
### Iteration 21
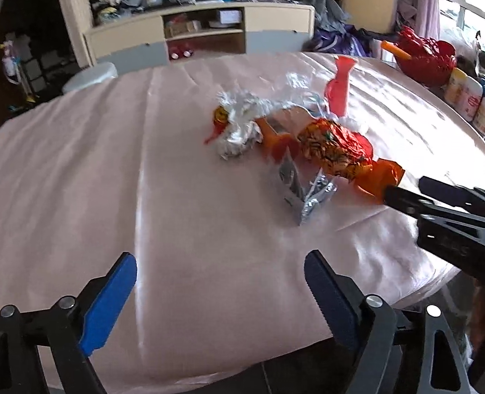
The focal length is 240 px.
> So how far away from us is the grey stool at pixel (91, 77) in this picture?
901 millimeters

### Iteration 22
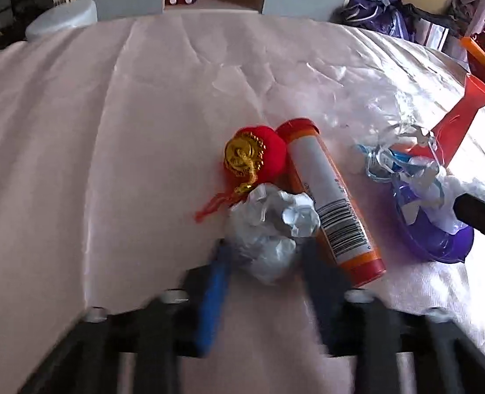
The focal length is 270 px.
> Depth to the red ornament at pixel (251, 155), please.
136 millimeters
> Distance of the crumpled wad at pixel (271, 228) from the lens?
112 millimeters
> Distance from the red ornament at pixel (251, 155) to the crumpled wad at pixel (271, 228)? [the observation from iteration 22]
42 millimeters

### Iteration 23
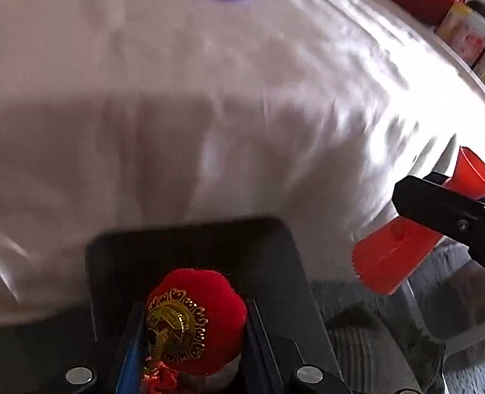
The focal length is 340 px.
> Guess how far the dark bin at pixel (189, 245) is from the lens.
292 millimeters
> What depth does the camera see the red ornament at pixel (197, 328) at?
97 millimeters

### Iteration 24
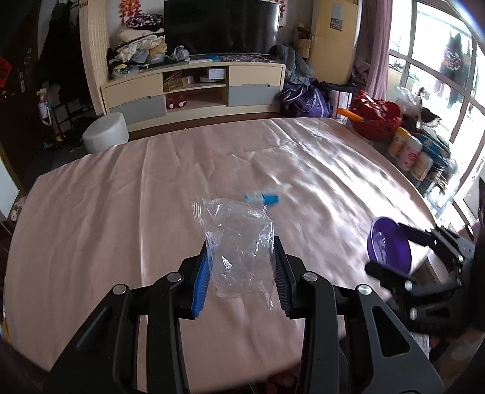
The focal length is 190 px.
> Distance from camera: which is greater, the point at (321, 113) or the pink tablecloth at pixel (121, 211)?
the point at (321, 113)
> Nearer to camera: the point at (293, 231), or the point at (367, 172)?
the point at (293, 231)
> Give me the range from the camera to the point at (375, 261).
127 millimeters
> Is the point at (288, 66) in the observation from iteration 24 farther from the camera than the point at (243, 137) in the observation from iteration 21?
yep
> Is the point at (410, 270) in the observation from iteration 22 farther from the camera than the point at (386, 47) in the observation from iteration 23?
nope
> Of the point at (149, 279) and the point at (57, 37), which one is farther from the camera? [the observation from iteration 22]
the point at (57, 37)
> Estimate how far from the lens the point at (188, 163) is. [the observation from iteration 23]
216 millimeters
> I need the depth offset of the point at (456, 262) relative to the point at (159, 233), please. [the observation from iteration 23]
470 millimeters
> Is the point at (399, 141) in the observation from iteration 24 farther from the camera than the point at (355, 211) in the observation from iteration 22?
yep
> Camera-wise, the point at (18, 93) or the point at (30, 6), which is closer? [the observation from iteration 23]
the point at (18, 93)
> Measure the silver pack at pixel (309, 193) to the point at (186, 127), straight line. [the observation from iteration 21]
172 millimeters
